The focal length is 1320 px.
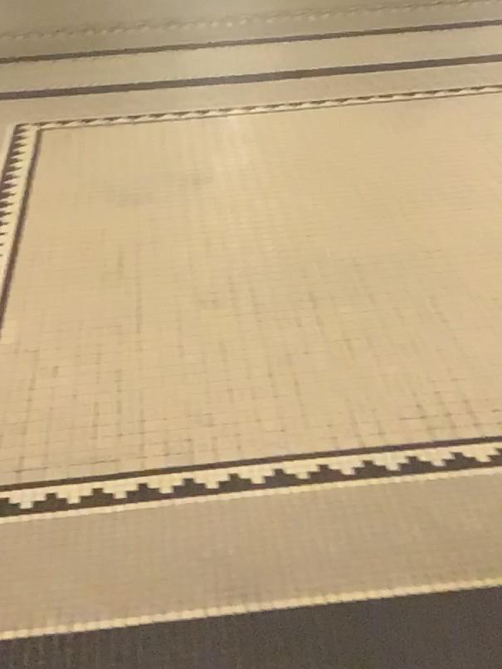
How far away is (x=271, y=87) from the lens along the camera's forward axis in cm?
475

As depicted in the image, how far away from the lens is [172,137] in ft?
13.9

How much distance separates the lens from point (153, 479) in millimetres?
2384

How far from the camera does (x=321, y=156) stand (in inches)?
157

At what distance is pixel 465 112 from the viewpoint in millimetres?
4363

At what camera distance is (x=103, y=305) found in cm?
307

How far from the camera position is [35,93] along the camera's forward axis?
4.80 metres

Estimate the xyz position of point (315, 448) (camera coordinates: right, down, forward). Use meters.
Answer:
(0.12, 0.20, 2.44)

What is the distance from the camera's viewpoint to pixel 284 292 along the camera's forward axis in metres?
3.08

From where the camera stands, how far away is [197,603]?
6.81 ft
